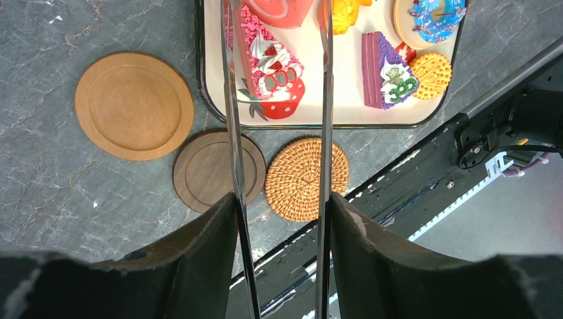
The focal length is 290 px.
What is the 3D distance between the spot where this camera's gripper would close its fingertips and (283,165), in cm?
14.7

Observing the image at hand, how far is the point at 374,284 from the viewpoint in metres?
0.069

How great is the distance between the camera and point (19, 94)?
213 millimetres

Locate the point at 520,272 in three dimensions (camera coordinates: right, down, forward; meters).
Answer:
(0.027, 0.013, 0.033)

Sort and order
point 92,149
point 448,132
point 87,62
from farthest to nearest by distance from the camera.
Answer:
point 448,132 → point 92,149 → point 87,62

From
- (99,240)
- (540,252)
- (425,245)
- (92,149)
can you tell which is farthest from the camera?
(540,252)

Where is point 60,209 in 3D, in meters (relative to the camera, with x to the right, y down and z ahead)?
(-0.198, 0.043, 0.249)

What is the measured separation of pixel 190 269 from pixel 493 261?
0.063 meters

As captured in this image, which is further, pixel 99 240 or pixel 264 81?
pixel 99 240

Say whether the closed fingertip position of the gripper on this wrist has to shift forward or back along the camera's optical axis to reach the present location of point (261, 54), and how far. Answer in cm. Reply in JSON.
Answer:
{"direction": "forward", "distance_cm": 7.8}

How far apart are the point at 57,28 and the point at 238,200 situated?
0.196m

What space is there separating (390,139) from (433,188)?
0.349 ft

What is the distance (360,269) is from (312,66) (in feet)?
0.740

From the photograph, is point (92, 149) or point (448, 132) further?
point (448, 132)

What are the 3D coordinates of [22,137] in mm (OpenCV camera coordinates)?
(-206, -18, 223)

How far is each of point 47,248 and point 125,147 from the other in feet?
0.396

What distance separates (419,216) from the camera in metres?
0.390

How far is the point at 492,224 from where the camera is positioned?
45.5 centimetres

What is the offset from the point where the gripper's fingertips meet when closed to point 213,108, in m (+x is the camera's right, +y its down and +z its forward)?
(-0.060, -0.063, 0.096)

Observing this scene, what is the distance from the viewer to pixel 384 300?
0.205 ft

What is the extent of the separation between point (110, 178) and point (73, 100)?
0.233ft

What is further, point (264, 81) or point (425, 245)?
point (425, 245)

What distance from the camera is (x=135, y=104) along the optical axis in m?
0.234

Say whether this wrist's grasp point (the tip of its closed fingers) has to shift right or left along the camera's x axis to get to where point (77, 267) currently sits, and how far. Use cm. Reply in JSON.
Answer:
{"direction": "left", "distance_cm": 2.6}

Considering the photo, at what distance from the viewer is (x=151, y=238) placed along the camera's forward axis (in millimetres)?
284

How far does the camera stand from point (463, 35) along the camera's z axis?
12.58 inches

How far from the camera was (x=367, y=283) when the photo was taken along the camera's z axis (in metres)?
0.075
